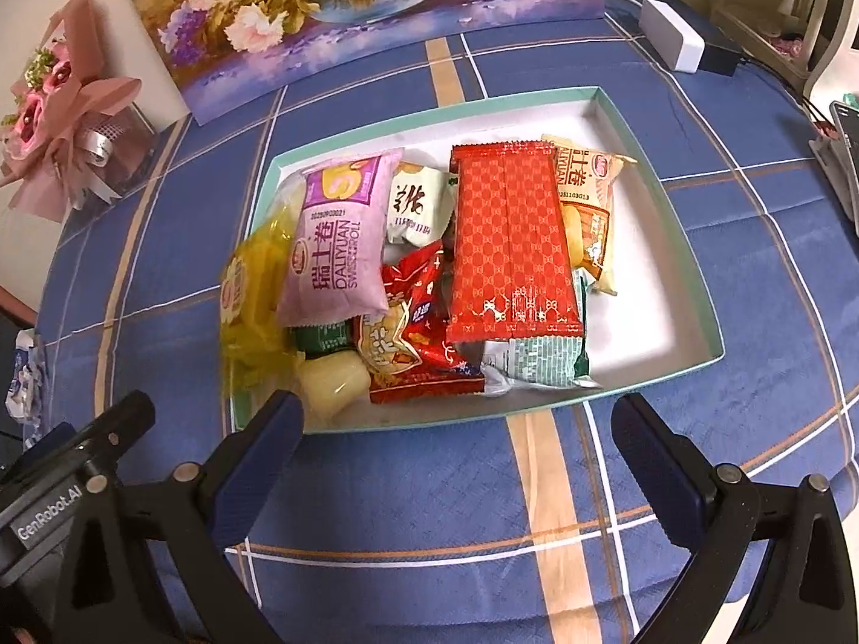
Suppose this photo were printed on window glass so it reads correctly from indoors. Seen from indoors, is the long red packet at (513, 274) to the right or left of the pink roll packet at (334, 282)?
Right

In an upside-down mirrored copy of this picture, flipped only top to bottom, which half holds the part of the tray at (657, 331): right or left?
Right

